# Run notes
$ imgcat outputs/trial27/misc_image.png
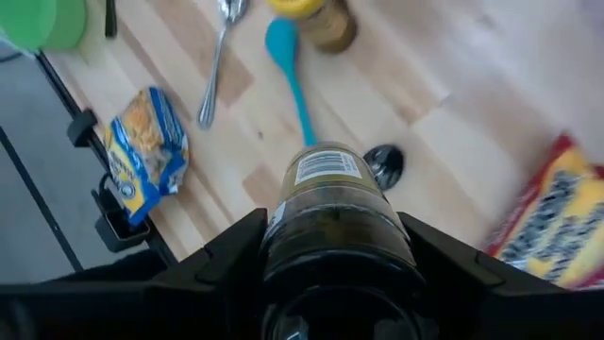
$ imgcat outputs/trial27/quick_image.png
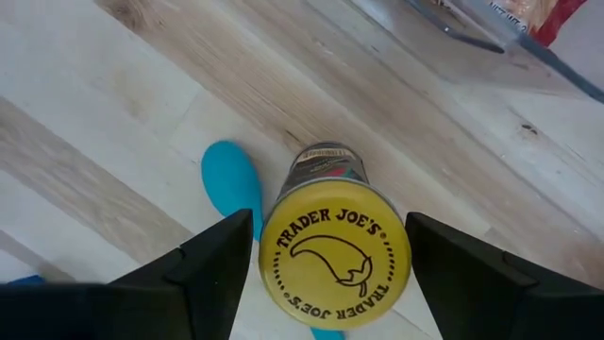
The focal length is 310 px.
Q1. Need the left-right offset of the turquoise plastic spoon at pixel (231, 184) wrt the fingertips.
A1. Left 5.5 cm.

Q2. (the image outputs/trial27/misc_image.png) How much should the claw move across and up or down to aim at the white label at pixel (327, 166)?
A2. Left 0.2 cm; up 1.9 cm.

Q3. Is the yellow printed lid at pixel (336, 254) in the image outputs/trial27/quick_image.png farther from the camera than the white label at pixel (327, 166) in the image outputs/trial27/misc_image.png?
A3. No.

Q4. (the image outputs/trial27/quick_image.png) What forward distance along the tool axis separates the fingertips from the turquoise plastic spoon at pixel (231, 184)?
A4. Approximately 8.2 cm.

